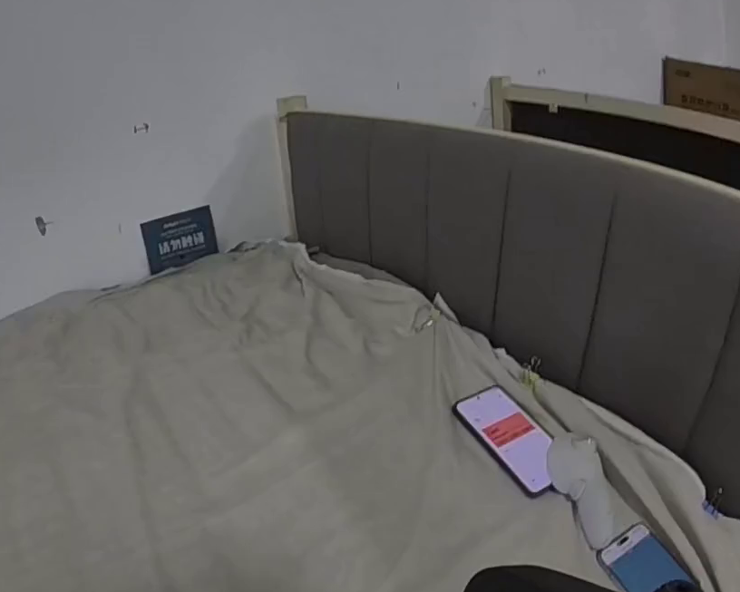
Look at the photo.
Estimate the distance from the camera to the point at [168, 396]. No need to be exact.
67 centimetres
Estimate the distance from the camera to the point at [472, 552]. No need to be exact.
47 centimetres
Estimate the distance from the camera to the point at [354, 294]. No need to be exact.
90 centimetres
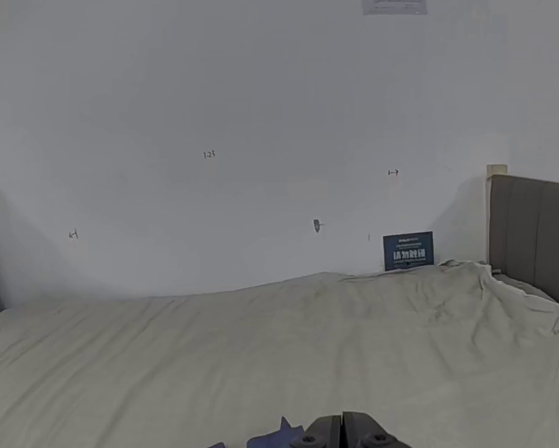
Estimate the distance from the camera to the point at [518, 174]. No need to be exact.
106 centimetres
Estimate the distance from the camera to the point at [508, 93]. No need to be exact.
102 centimetres
Estimate the distance from the camera to the point at [477, 38]. No need to be exact.
101 centimetres
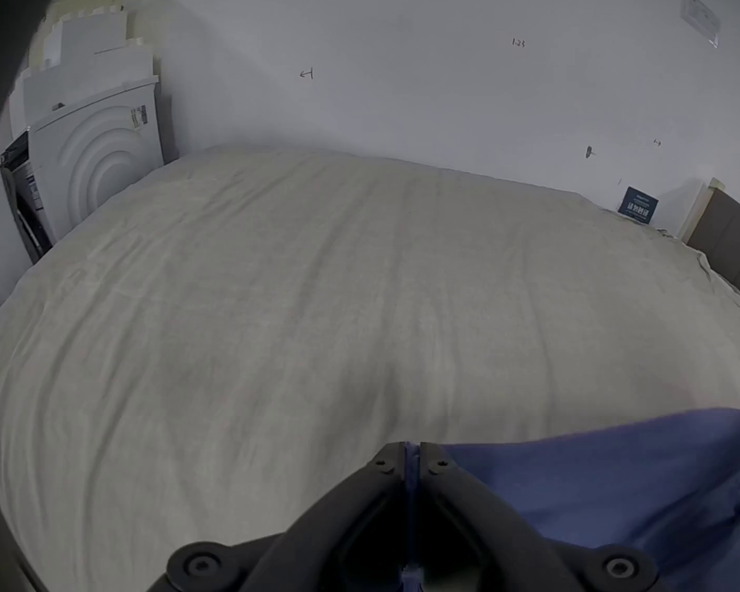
Estimate the distance from the camera to the point at [474, 496]. No need to be exact.
6 centimetres
Estimate the distance from the camera to the point at [425, 397]. No need to be exact.
26 centimetres
Estimate the distance from the camera to the point at [333, 123]. No need to be exact.
90 centimetres
